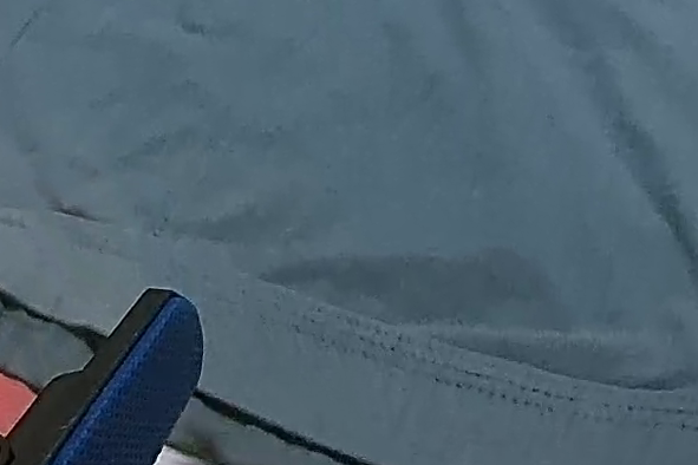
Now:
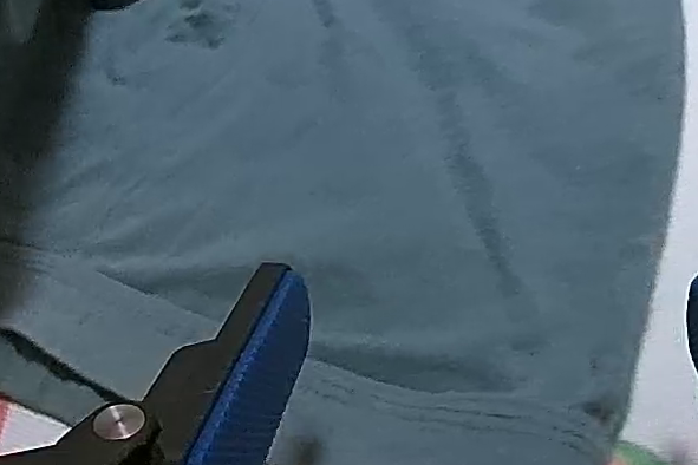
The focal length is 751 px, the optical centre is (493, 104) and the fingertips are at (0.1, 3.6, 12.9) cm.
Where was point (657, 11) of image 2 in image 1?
out of view
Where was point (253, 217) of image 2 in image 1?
[388, 192]
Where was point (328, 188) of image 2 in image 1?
[471, 154]
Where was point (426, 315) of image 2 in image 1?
[615, 305]
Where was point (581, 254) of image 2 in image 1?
out of view
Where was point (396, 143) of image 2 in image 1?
[544, 108]
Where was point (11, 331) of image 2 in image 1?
[84, 328]
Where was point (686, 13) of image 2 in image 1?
out of view
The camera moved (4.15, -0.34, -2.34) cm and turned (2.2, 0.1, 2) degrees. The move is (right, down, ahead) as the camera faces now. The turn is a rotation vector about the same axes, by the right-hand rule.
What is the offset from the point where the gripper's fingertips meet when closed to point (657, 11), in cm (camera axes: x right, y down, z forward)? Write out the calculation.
In image 1: out of view, so can't triangulate
Depth by eye ≈ 25.6 cm
Right of the camera = (x − centre x) × depth ÷ focal length = (657 − 493) × 25.6 ÷ 751 = 5.6 cm
Down from the camera = (y − centre y) × depth ÷ focal length = (11 − 104) × 25.6 ÷ 751 = -3.2 cm
Offset = (right, down, depth) − fingertips = (5.6, -3.2, 25.6) − (0.1, 3.6, 12.9) = (5.5, -6.8, 12.7) cm
If I closed now, would that point be between the fingertips? no
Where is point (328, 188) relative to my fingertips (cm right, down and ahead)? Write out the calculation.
In image 1: (471, 154)
Lens distortion: small
With the camera's turn undone = (471, 154) rotated by (-2.2, -0.1, -2) degrees = (472, 184)
Shift in x = 472 − 328 = 144 px
Pixels from centre = 472 − 493 = -21 px
Depth = (focal length × move right − pixels from centre × move ahead) ÷ shift = (751 × 4.15 − (-21) × (-2.34)) ÷ 144 = (3116.65 − 49.14) ÷ 144 = 3067.51 ÷ 144 = 21.3 cm
Right of the camera = (x − centre x) × depth ÷ focal length = (328 − 493) × 21.3 ÷ 751 = -4.7 cm
Down from the camera = (y − centre y) × depth ÷ focal length = (188 − 104) × 21.3 ÷ 751 = 2.4 cm
Offset = (right, down, depth) − fingertips = (-4.7, 2.4, 21.3) − (0.1, 3.6, 12.9) = (-4.8, -1.2, 8.4) cm
If I closed now, would that point be between the fingertips? no
